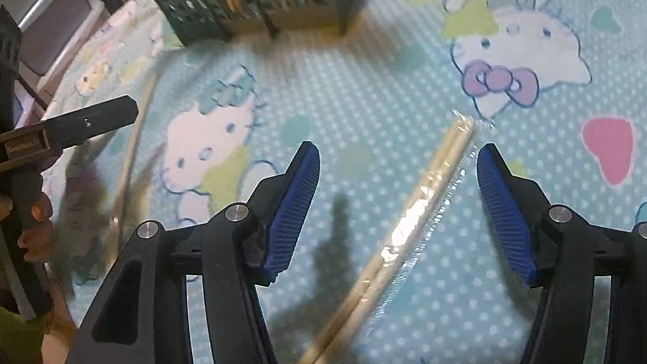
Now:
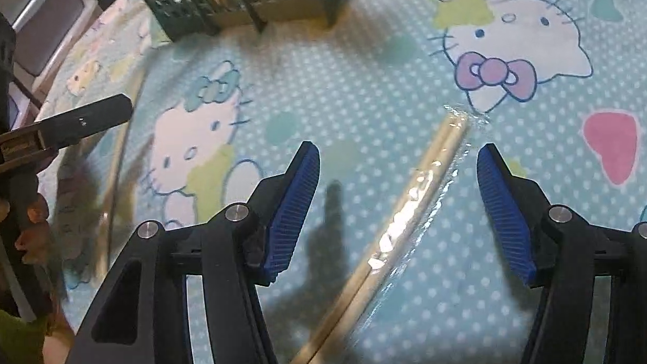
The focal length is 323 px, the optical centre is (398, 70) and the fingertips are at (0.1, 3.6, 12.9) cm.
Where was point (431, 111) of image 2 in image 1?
[440, 116]
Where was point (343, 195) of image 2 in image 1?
[356, 193]
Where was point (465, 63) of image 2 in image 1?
[471, 72]
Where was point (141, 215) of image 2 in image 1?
[153, 213]
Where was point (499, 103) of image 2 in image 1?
[503, 109]
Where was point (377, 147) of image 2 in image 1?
[388, 149]
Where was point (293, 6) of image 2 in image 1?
[307, 14]
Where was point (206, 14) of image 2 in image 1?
[220, 20]
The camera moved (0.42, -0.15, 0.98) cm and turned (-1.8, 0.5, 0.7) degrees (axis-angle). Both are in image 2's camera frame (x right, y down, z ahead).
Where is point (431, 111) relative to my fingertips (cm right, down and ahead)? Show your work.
Match in image 1: (440, 116)
Lens distortion: small
Without the rotation = (440, 116) rotated by (1.8, -0.5, -0.7) degrees = (437, 105)
Parallax in x = 437 − 431 = 6 px, too small to triangulate
Depth by eye ≈ 14.7 cm
Right of the camera = (x − centre x) × depth / focal length = (431 − 398) × 14.7 / 323 = 1.5 cm
Down from the camera = (y − centre y) × depth / focal length = (111 − 70) × 14.7 / 323 = 1.9 cm
From the fingertips = (right, down, depth) − fingertips = (1.5, 1.9, 14.7) − (0.1, 3.6, 12.9) = (1.4, -1.7, 1.8) cm
Would closing now pinch that exact spot? no
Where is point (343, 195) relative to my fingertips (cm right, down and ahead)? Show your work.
Match in image 1: (356, 193)
Lens distortion: small
Without the rotation = (356, 193) rotated by (1.8, -0.5, -0.7) degrees = (355, 182)
Parallax in y = 182 − 195 = -13 px
Pixels from centre = 182 − 70 = 112 px
Depth = (focal length × move down − pixels from centre × move ahead) / parallax = (323 × (-0.15) − 112 × 0.98) / (-13) = (-48.45 − 109.76) / (-13) = -158.21 / (-13) = 12.2 cm
Right of the camera ≈ -2.2 cm
Down from the camera ≈ 5.0 cm
From the fingertips = (right, down, depth) − fingertips = (-2.2, 5.0, 12.2) − (0.1, 3.6, 12.9) = (-2.3, 1.4, -0.7) cm
Would closing now pinch that exact spot? maybe
